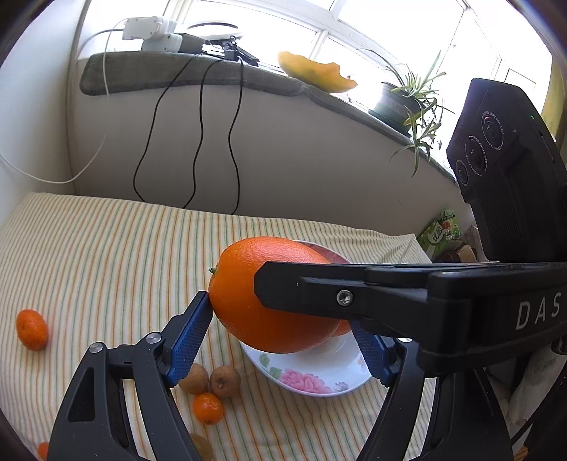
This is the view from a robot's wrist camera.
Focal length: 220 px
What's the range from the camera to the point at 194,69?
Answer: Along the camera's viewing axis, the point at 194,69 is 258 mm out.
What's the range from the camera to the point at 307,365?
Answer: Along the camera's viewing axis, the point at 307,365 is 177 mm out.
What's the range from the camera to the point at 349,156?
Answer: Along the camera's viewing axis, the point at 349,156 is 463 mm out.
What's the range from the camera to the point at 118,92?
Answer: Along the camera's viewing axis, the point at 118,92 is 237 mm out.
What's the range from the camera to the point at 170,231?
Answer: Along the camera's viewing axis, the point at 170,231 is 242 mm out.
What's the range from the camera to the point at 268,198?
Answer: Along the camera's viewing axis, the point at 268,198 is 509 mm out.
